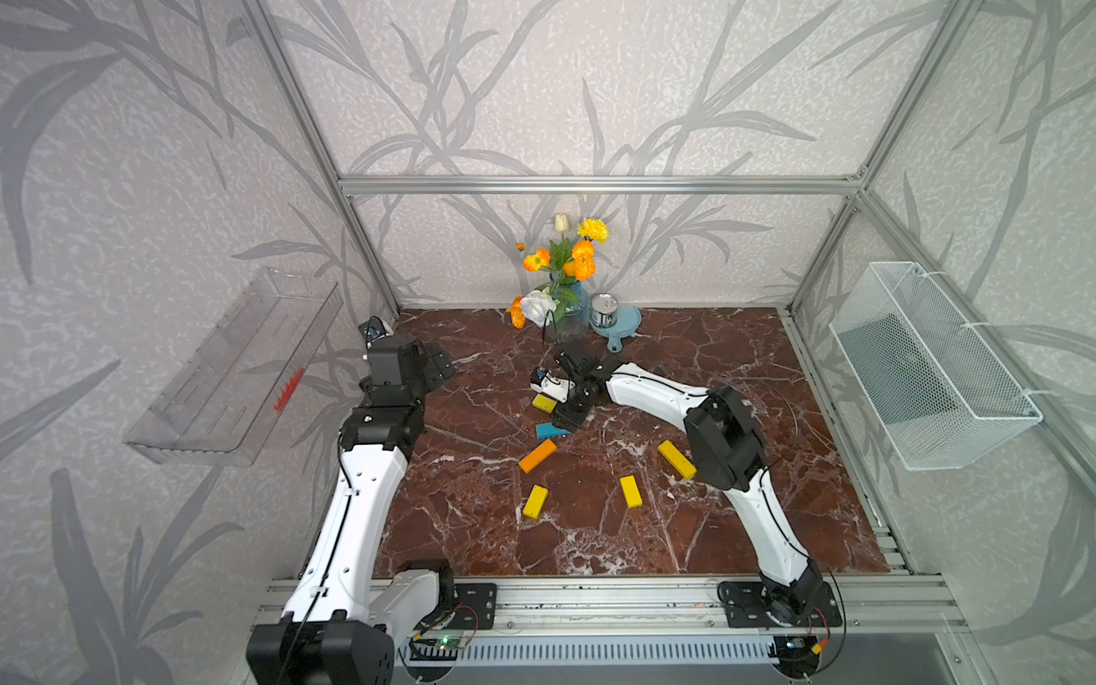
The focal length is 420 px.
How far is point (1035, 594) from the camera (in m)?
0.625
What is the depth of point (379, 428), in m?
0.514
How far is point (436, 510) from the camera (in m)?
0.864
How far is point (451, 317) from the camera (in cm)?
121.9
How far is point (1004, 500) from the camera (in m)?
0.669
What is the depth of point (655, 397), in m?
0.652
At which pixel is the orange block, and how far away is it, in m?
(534, 458), 0.931 m
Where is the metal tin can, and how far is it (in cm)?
(604, 305), 116.2 cm
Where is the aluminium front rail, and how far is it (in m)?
(893, 606), 0.768 m
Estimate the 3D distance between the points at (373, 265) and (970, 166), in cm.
128.3
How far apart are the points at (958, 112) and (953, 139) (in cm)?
4.4
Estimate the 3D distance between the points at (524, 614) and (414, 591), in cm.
25.5
